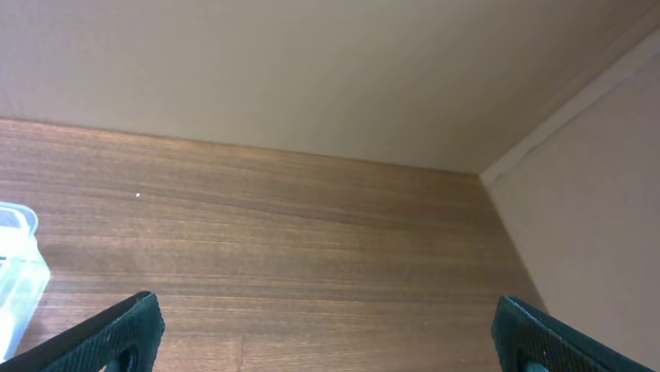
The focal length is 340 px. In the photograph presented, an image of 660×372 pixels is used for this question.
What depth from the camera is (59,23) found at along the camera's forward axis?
352mm

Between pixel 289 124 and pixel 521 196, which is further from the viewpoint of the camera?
pixel 521 196

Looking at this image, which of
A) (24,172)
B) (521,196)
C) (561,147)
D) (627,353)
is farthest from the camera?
(521,196)

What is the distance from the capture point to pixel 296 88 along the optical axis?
0.463m

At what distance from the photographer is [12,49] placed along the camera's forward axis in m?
0.366

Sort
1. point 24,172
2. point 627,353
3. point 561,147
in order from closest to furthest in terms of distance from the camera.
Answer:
point 24,172, point 627,353, point 561,147

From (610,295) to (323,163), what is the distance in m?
0.467

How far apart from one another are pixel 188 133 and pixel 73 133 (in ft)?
0.472

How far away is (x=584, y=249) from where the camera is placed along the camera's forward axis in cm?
52.8

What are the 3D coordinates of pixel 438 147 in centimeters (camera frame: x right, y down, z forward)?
(19.4, -6.9, 61.3)

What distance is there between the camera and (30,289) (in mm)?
332

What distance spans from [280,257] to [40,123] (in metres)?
0.361

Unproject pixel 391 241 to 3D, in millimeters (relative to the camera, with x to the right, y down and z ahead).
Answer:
(94, 85, 527)

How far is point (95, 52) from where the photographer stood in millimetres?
381

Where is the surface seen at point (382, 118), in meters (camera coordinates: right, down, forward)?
(0.082, -0.105, 0.535)

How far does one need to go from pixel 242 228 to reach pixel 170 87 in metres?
0.203

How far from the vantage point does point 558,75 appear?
0.511 m

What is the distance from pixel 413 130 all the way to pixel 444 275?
23.5 cm

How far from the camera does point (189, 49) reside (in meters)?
0.394

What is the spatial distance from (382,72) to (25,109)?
46.2cm

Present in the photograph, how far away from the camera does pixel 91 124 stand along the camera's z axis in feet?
1.511

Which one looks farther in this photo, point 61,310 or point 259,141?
point 259,141

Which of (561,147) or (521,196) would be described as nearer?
(561,147)
